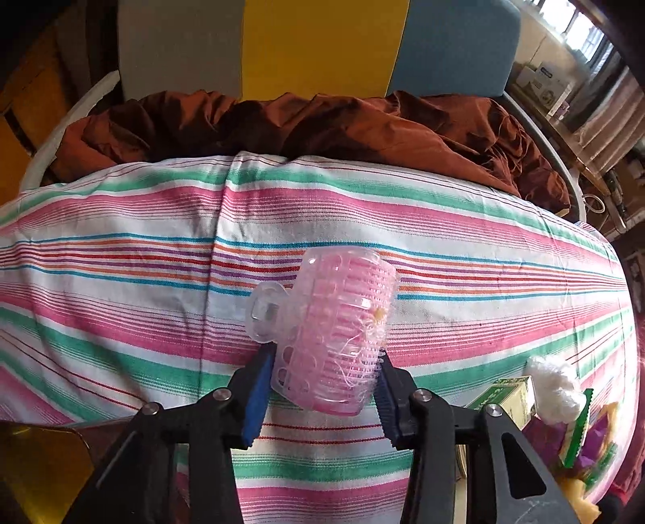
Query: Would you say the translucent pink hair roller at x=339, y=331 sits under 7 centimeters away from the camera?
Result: no
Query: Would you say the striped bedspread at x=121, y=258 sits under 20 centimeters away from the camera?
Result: yes
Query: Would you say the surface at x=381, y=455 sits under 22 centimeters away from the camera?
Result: yes
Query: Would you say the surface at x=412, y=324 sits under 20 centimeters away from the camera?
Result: yes
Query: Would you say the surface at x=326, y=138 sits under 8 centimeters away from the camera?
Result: no
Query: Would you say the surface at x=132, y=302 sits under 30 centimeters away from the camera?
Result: yes
